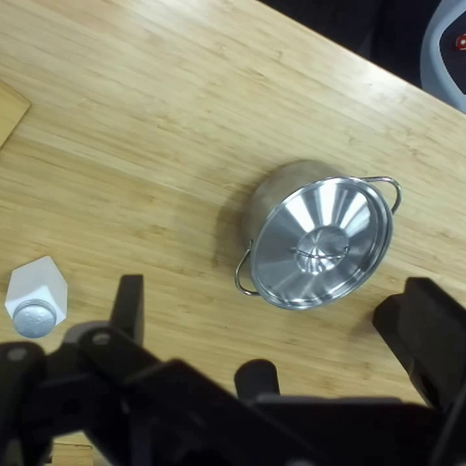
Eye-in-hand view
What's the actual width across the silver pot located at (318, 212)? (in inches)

5 in

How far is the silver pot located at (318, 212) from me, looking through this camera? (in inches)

14 in

